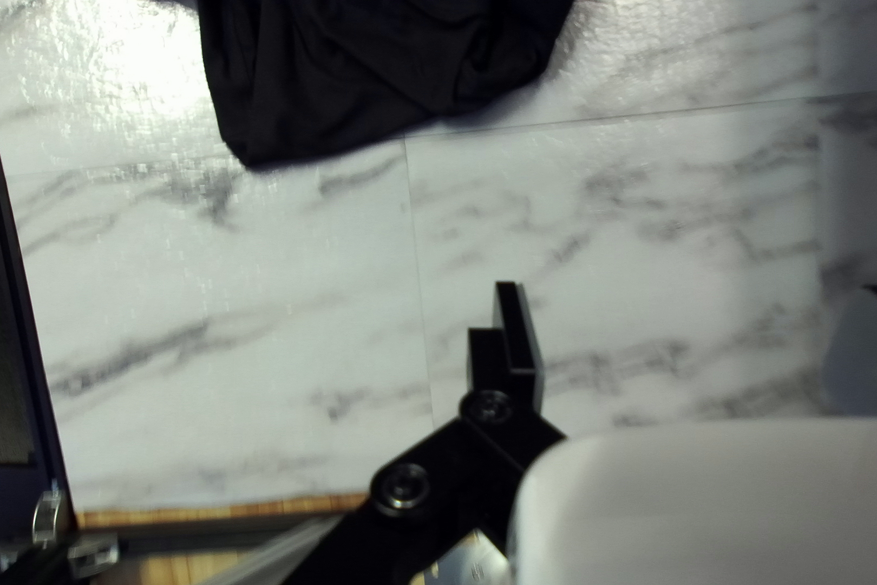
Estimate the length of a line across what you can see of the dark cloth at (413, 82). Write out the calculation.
Physical span ~ 23.2 cm
Endpoints: (208, 82), (527, 82)
Span in the image = 527 - 208 = 319 px
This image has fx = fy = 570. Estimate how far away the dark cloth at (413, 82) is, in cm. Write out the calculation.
Distance from the camera = focal length * physical span / span in the image = 570 * 23.2 / 319 = 41.5 cm
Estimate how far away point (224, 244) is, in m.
0.440
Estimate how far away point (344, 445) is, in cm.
46.3
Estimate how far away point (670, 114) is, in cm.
42.0
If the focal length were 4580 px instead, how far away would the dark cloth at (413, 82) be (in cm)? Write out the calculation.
Distance from the camera = focal length * physical span / span in the image = 4580 * 23.2 / 319 = 333.1 cm
